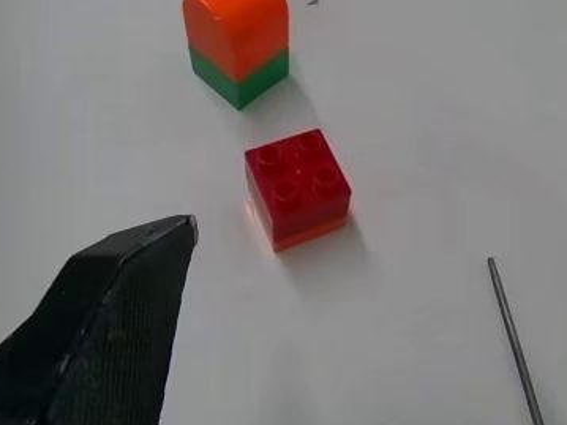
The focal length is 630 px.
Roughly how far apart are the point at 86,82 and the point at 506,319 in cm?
20.4

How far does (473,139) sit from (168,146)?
133mm

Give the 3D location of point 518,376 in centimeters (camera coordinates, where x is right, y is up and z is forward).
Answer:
(8.6, -6.0, 22.3)

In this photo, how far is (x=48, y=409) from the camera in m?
0.061

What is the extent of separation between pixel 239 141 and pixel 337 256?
66 mm

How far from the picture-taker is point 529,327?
0.760 feet

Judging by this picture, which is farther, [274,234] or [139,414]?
[274,234]

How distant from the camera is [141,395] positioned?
0.082 metres

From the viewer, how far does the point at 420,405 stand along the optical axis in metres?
0.219

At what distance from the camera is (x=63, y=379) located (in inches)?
2.52

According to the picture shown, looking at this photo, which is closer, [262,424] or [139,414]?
[139,414]

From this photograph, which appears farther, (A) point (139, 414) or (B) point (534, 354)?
(B) point (534, 354)

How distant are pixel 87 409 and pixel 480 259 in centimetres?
20.2

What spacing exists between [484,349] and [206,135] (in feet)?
0.469

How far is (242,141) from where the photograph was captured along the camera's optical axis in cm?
26.8

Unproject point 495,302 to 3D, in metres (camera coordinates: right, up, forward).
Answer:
(0.082, -0.035, 0.236)

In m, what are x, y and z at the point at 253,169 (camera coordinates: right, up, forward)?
(-0.010, 0.016, 0.231)

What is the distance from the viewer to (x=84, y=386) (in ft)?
0.221

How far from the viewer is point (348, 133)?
271 mm

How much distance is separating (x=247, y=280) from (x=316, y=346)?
3.6 centimetres

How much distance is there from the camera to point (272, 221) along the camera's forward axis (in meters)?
0.227
